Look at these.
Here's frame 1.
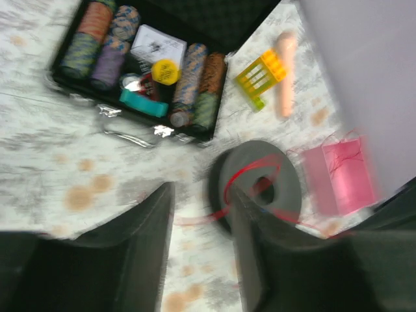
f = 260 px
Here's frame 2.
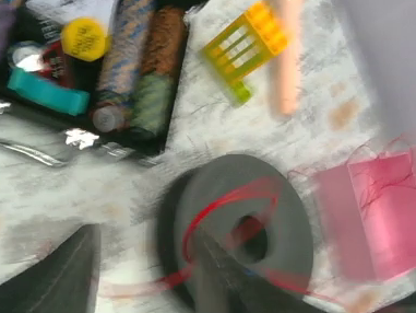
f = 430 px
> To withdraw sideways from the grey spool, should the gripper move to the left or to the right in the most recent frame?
left
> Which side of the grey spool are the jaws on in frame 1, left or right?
left
